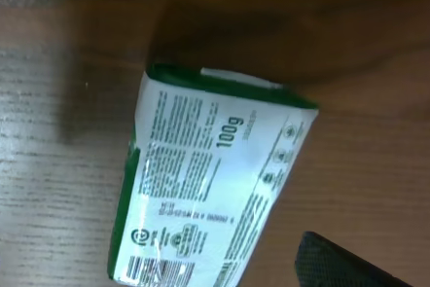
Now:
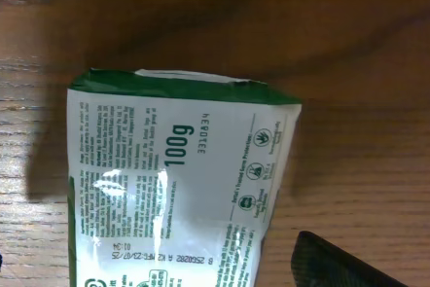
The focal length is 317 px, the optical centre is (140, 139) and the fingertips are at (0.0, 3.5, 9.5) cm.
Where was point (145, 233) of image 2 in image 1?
[188, 196]
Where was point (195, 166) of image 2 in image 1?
[238, 149]
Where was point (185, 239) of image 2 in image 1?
[217, 203]
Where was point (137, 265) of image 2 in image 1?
[176, 220]
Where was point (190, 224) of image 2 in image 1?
[223, 191]
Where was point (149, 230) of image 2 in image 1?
[191, 193]
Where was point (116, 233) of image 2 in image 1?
[165, 195]
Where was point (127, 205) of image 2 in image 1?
[179, 174]
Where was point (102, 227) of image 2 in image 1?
[156, 189]
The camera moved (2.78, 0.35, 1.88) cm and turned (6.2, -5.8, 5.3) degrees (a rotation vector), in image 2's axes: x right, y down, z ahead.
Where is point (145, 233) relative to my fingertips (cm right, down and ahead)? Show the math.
Same point in image 1: (188, 196)
Lens distortion: small
Without the rotation = (188, 196) rotated by (-6.2, 5.8, -5.3) degrees = (230, 227)
Disparity in x = 230 - 145 = 85 px
Pixels from centre = 230 - 140 = 90 px
Depth = (focal length · move right - pixels from centre · move ahead) / disparity = (317 · 2.78 - 90 · 1.88) / 85 = (881.26 - 169.2) / 85 = 712.06 / 85 = 8.4 cm
Right of the camera = (x - centre x) · depth / focal length = (145 - 140) · 8.4 / 317 = 0.1 cm
Down from the camera = (y - centre y) · depth / focal length = (233 - 139) · 8.4 / 317 = 2.5 cm
From the fingertips = (right, down, depth) - fingertips = (0.1, 2.5, 8.4) - (0.0, 3.5, 9.5) = (0.1, -1.0, -1.1) cm
Would closing now pinch that exact spot? maybe
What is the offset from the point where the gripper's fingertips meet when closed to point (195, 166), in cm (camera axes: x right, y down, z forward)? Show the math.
Same point in image 1: (238, 149)
Lens distortion: small
Without the rotation = (238, 149) rotated by (-6.2, 5.8, -5.3) degrees = (278, 174)
Disparity in x = 278 - 195 = 83 px
Pixels from centre = 278 - 140 = 138 px
Depth = (focal length · move right - pixels from centre · move ahead) / disparity = (317 · 2.78 - 138 · 1.88) / 83 = (881.26 - 259.44) / 83 = 621.82 / 83 = 7.5 cm
Right of the camera = (x - centre x) · depth / focal length = (195 - 140) · 7.5 / 317 = 1.3 cm
Down from the camera = (y - centre y) · depth / focal length = (166 - 139) · 7.5 / 317 = 0.6 cm
From the fingertips = (right, down, depth) - fingertips = (1.3, 0.6, 7.5) - (0.0, 3.5, 9.5) = (1.3, -2.9, -2.0) cm
Would closing now pinch that exact spot? no
